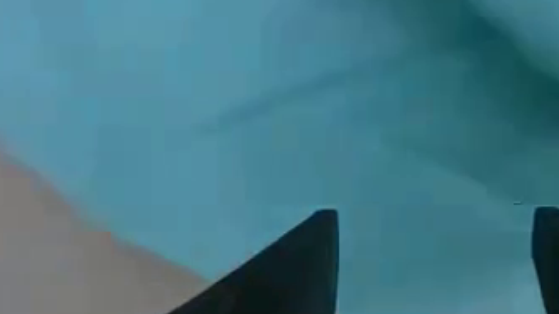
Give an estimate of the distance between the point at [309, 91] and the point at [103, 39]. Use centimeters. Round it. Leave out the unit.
7
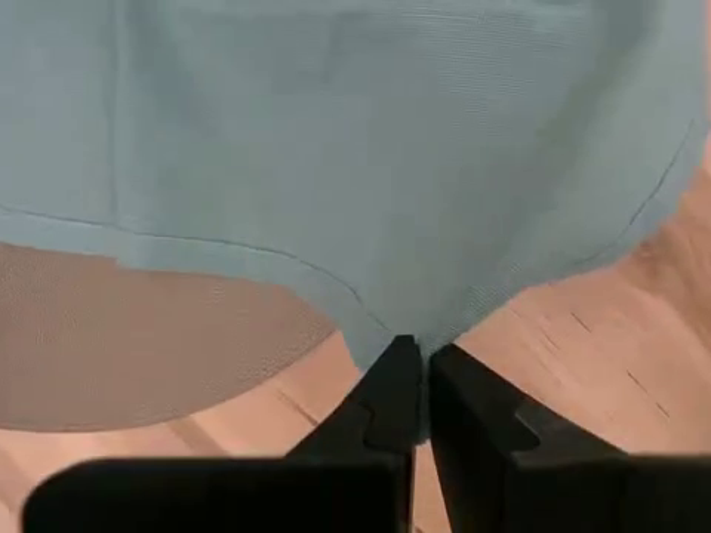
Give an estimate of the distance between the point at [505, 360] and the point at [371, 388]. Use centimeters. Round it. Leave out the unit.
13
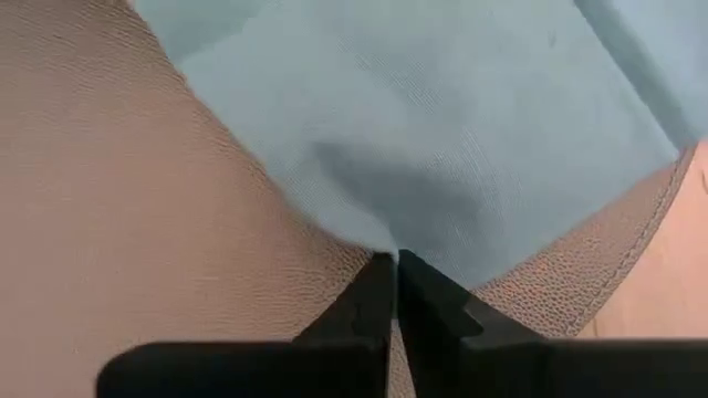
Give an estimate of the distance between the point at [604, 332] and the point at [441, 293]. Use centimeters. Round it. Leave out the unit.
8
